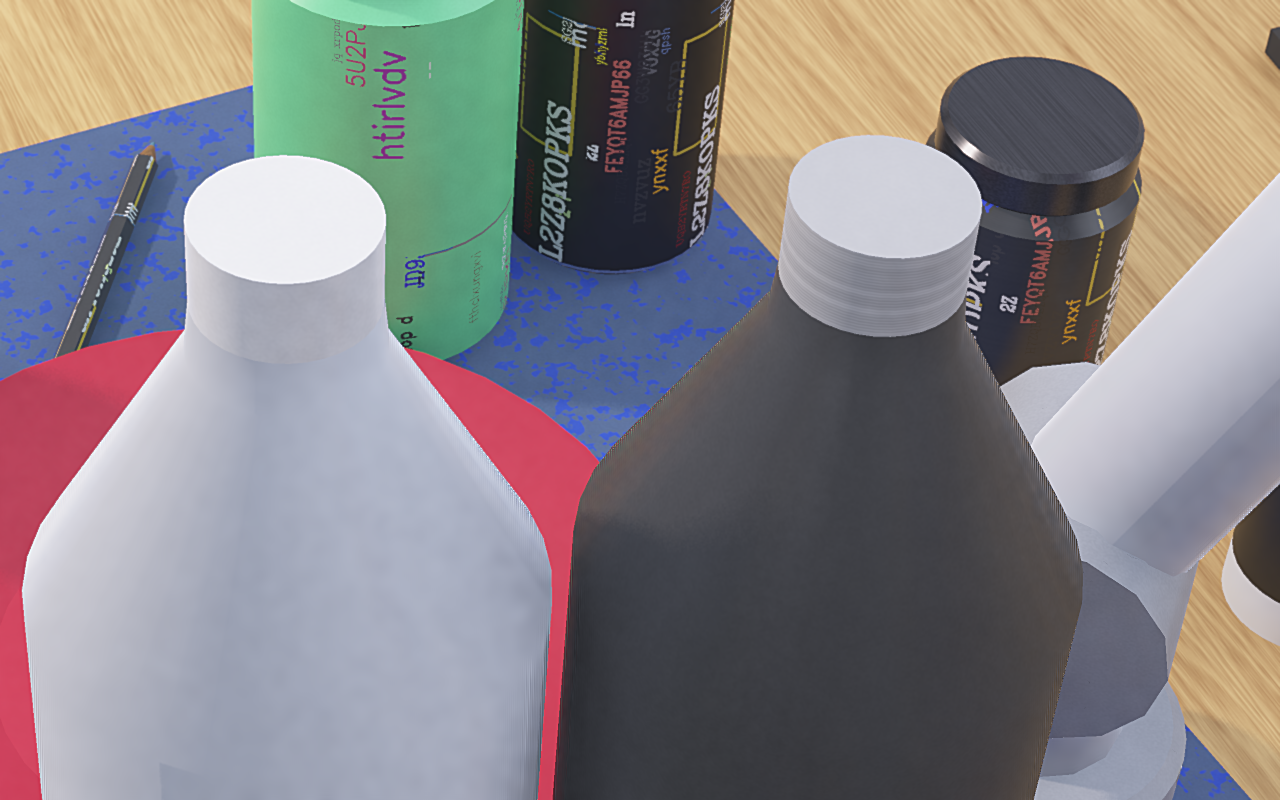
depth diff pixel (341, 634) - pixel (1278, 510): -339 millimeters
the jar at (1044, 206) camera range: 835 millimeters
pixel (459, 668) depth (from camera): 486 millimeters
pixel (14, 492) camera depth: 830 millimeters
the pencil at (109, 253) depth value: 910 millimeters
